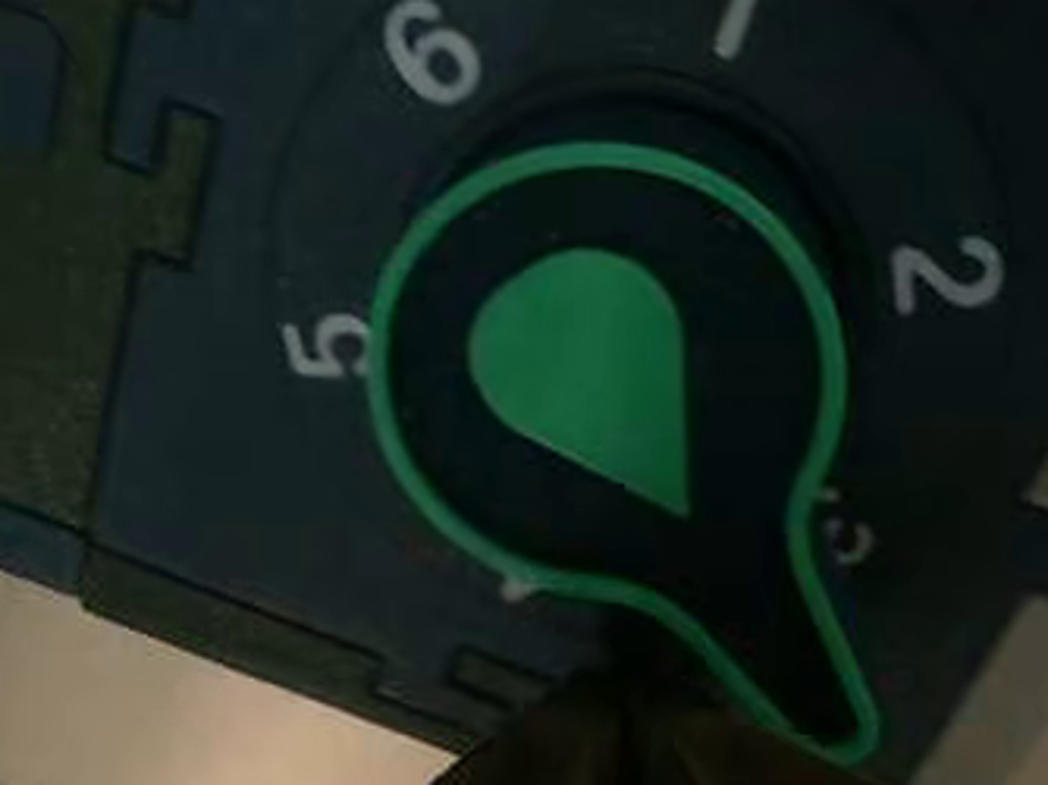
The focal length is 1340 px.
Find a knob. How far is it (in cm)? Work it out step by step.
Position in the image: (588, 375)
Endpoints: (388, 460), (844, 422)
Size in pixels = √((844 - 388)² + (460 - 422)²) = 458 px
Real size ≈ 4.0 cm
Distance = focal length × real size / size in pixels = 1340 × 4.0 / 458 = 11.7 cm
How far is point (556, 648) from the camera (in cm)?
15.2
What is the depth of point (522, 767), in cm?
10.8
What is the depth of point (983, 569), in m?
0.139
